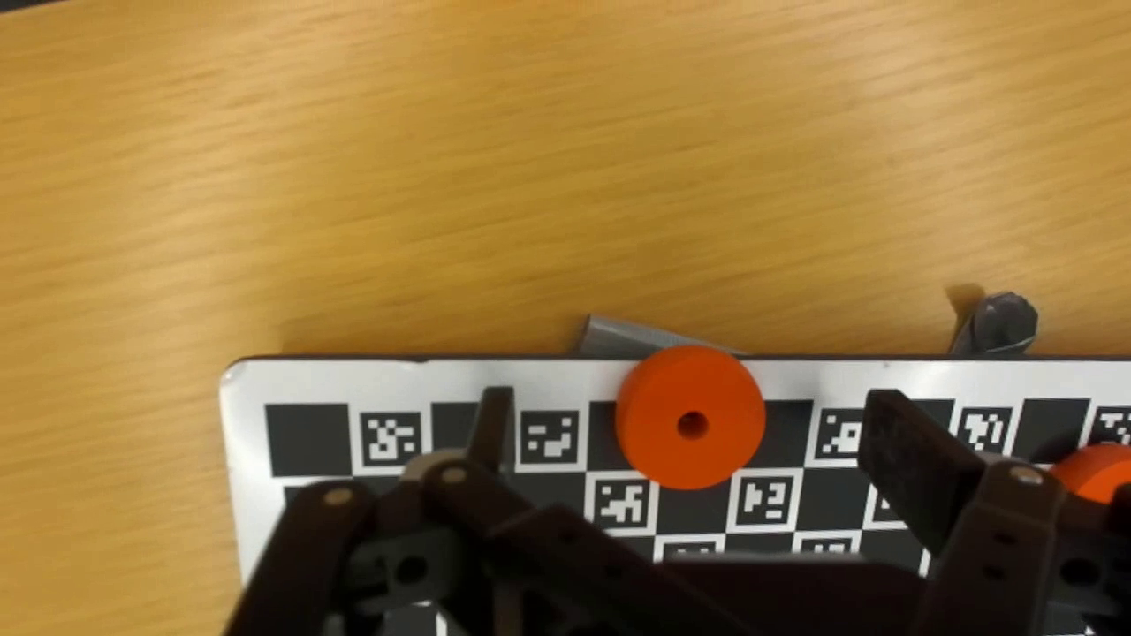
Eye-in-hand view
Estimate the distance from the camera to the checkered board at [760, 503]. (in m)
about 0.181 m
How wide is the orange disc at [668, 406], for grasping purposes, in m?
about 0.038 m
